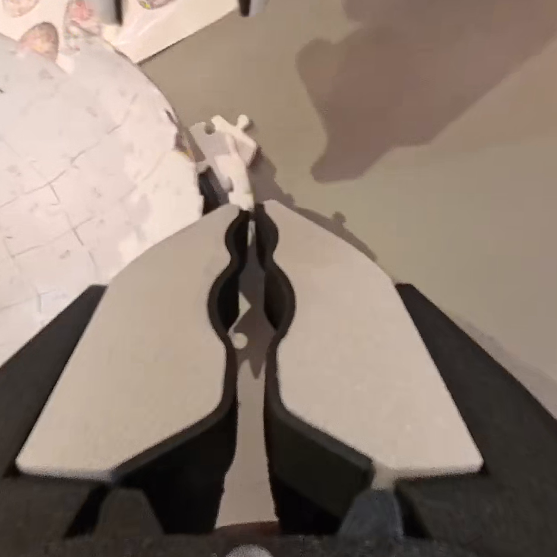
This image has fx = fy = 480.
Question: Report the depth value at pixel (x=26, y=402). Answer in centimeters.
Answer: Close to 7.1 cm.

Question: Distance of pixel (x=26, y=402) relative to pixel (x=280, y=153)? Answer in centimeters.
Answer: Estimated: 15.9 cm.

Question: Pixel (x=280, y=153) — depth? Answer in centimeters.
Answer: Depth: 20.7 cm.

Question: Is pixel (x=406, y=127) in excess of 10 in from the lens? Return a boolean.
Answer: False

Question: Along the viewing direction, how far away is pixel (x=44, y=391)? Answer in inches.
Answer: Pixel (x=44, y=391) sits about 2.9 in away.

